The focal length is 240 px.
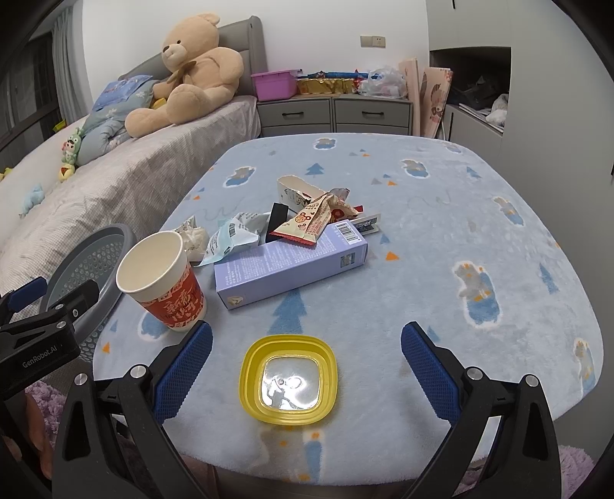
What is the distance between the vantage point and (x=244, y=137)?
110.0 cm

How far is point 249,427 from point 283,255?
0.154m

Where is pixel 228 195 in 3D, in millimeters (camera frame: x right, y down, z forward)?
(-135, -106, 380)

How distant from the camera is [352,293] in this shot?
0.223m

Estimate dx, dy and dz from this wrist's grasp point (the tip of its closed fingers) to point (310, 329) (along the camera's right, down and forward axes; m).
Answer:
(0.001, 0.026, 0.070)

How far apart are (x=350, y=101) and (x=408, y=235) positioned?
1.207 m

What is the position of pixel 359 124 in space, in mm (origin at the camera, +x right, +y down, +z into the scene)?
(304, -777, 1210)

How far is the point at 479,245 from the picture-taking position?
0.250 m

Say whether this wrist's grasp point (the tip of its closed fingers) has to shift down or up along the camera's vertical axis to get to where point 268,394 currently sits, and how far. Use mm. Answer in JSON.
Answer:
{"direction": "down", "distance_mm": 70}

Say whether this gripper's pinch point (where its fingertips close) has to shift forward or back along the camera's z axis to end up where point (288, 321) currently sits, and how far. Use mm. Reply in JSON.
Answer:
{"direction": "forward", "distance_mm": 78}

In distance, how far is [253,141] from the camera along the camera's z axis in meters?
0.594

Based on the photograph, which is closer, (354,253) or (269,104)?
(354,253)

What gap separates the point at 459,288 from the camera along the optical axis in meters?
0.210

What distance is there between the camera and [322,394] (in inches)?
5.95

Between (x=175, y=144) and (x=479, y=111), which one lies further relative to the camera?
(x=479, y=111)

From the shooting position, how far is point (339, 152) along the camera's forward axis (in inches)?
18.62

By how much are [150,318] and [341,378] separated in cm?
21.1

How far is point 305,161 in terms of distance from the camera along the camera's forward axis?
448 mm

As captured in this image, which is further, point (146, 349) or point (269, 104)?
point (269, 104)

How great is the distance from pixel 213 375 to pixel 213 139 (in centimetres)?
96.8

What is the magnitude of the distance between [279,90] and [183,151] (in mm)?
782

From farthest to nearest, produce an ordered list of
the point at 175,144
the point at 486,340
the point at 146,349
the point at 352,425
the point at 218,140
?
the point at 218,140 → the point at 175,144 → the point at 146,349 → the point at 486,340 → the point at 352,425

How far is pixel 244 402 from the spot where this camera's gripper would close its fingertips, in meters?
0.085

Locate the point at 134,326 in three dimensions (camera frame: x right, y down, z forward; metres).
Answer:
(-0.197, 0.079, 0.207)

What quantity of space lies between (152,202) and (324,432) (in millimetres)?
729

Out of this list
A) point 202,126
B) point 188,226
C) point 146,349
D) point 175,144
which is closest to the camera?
point 146,349

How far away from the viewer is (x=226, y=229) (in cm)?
23.6
